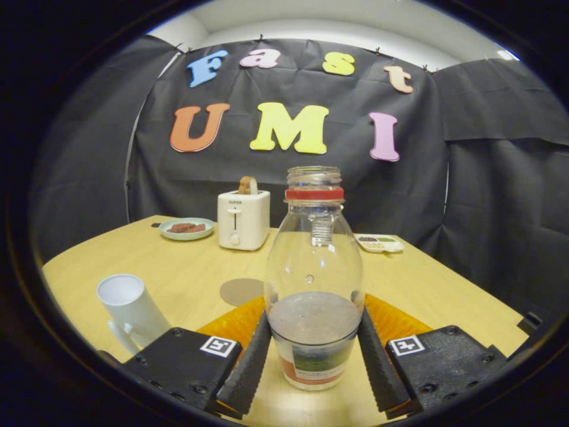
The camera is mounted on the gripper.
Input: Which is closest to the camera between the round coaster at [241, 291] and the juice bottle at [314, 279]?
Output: juice bottle
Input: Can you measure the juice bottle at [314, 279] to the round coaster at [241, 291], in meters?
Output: 0.258
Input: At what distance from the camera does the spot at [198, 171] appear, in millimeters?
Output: 834
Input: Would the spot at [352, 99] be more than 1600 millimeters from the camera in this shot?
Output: no
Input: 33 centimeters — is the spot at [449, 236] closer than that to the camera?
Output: no
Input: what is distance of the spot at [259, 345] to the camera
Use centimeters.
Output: 8.2
